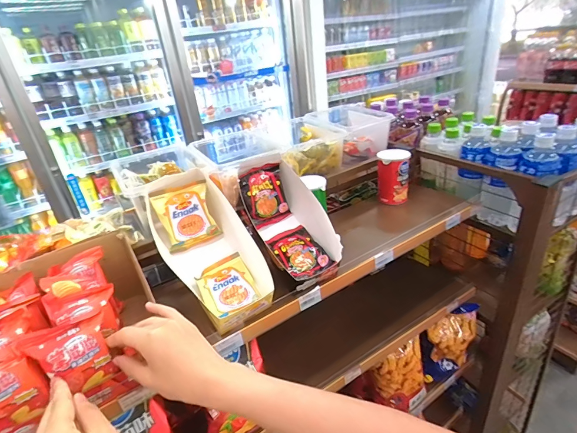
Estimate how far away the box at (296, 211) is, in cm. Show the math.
Edges: (250, 161), (319, 276)
Actual size: about 23.0 cm
Size in pixels = sqrt((319 - 250)^2 + (276 - 161)^2) = 134 px
Focal length: about 350 px
Depth = focal length * actual size / size in pixels = 350 * 23.0 / 134 = 60.1 cm
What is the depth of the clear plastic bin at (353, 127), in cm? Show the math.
Edges: (304, 118), (394, 117)
Actual size: about 23.5 cm
Size in pixels = sqrt((394 - 304)^2 + (118 - 117)^2) = 90 px
Depth = focal length * actual size / size in pixels = 350 * 23.5 / 90 = 91.4 cm
